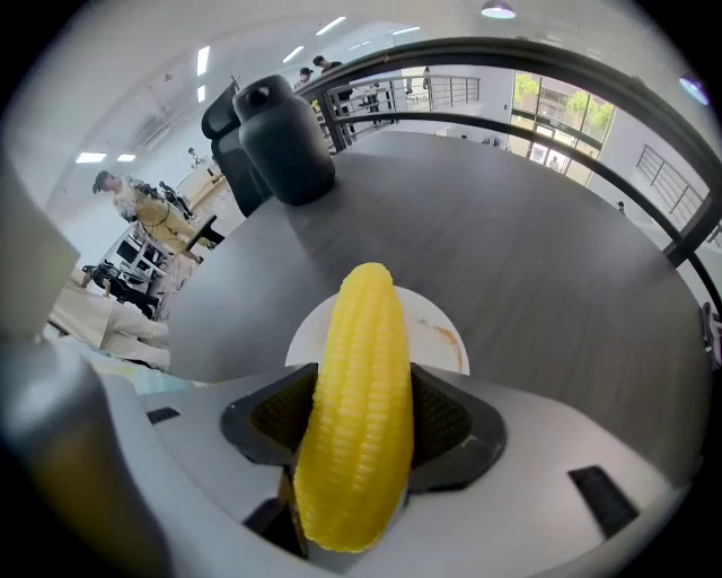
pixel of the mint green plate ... can't see any mint green plate
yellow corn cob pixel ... (355, 405)
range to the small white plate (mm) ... 140
